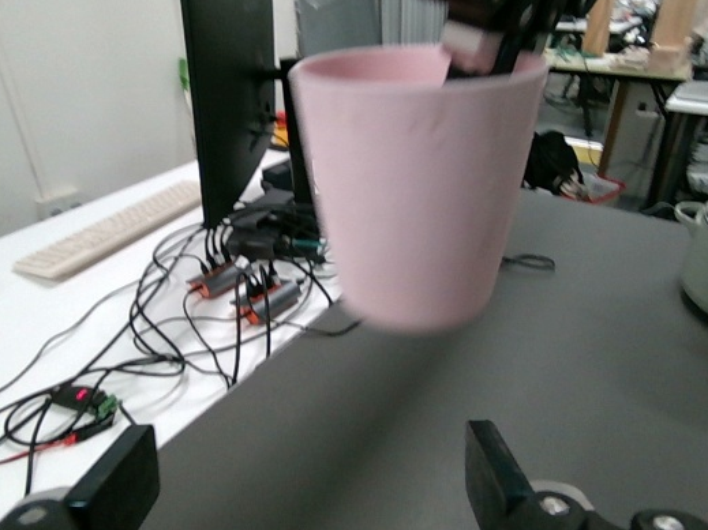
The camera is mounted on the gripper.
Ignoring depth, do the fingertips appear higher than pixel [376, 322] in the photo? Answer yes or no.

No.

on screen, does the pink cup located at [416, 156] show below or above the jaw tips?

Above.

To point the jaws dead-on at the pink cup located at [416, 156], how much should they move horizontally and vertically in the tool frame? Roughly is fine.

Right by 0.04 metres / up by 0.10 metres.

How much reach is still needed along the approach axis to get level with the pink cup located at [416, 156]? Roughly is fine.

Roughly 0.07 metres.

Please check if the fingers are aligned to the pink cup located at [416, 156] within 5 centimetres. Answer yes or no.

No

